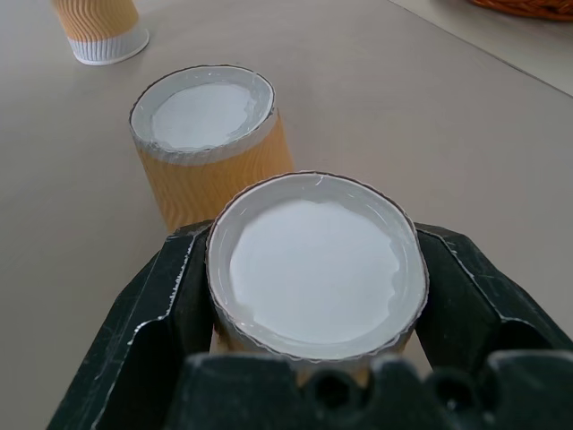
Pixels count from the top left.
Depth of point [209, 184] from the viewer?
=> Approximately 12.3 centimeters
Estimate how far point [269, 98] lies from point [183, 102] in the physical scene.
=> Approximately 3.2 centimeters
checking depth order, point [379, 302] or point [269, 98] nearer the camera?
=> Point [379, 302]
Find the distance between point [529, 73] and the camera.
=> Approximately 25.8 centimeters
